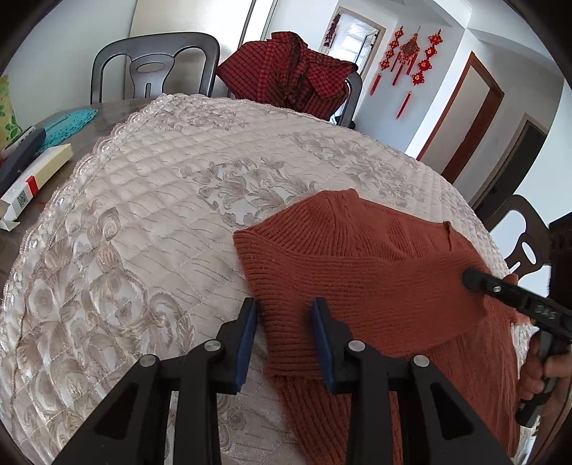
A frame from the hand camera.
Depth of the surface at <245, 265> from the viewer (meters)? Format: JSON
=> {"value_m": 0.133}
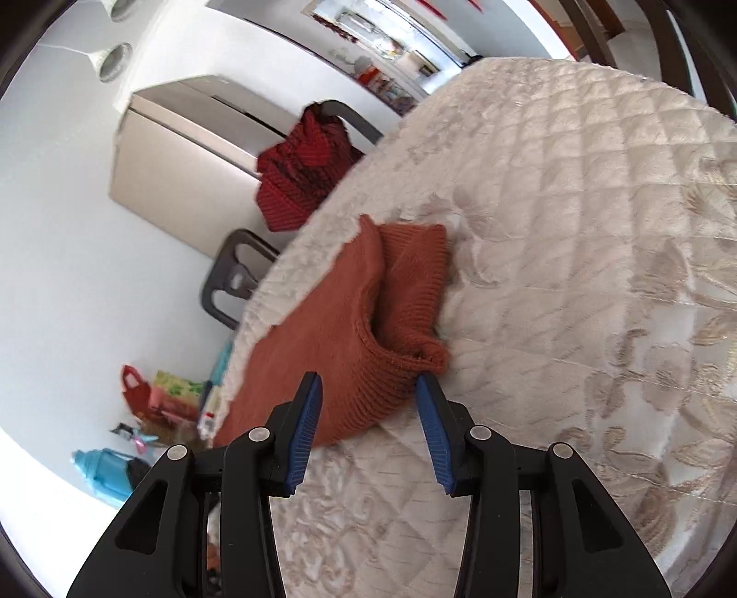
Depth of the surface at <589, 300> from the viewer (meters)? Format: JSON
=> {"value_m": 0.081}
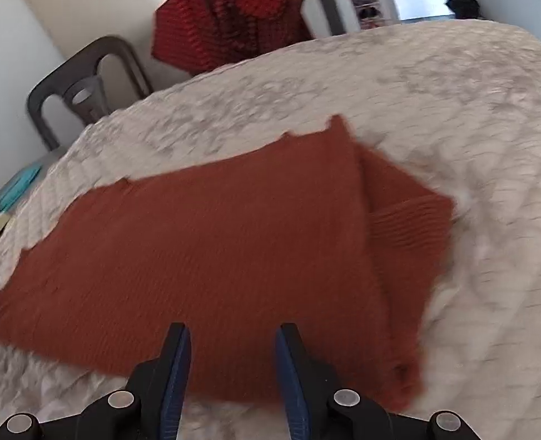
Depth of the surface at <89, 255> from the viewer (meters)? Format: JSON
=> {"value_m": 0.237}
